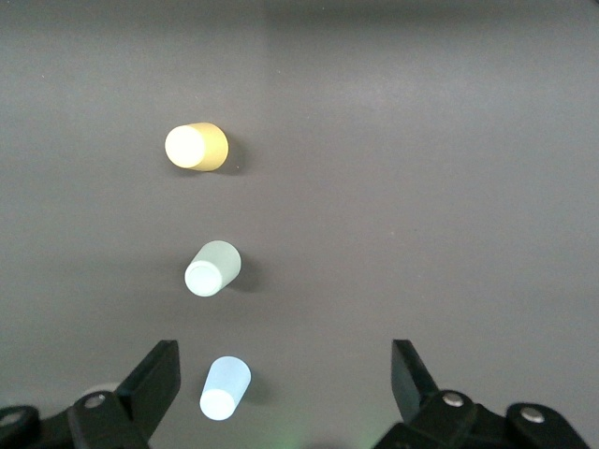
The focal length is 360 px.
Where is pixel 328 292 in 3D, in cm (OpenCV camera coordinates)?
(4.6, 11.3, 61.6)

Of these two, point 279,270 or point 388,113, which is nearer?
point 388,113

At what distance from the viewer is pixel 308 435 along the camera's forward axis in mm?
681

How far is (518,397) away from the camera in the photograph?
0.639 m

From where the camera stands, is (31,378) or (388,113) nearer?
(388,113)

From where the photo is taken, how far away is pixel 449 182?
0.565m

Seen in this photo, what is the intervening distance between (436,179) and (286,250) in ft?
0.867

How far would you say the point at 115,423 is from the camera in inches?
3.73

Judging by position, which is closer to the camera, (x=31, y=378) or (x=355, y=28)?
(x=355, y=28)

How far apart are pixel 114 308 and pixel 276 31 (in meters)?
0.540

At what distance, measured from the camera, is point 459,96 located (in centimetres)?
53.7

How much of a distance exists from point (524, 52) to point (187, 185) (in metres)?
0.546

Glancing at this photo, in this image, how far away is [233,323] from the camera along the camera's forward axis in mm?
638

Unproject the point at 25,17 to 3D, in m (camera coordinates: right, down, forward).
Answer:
(-0.420, -0.317, 0.548)

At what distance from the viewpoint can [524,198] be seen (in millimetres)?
564

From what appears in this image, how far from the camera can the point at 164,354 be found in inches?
5.38

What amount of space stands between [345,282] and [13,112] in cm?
60.8

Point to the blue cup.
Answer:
(226,388)
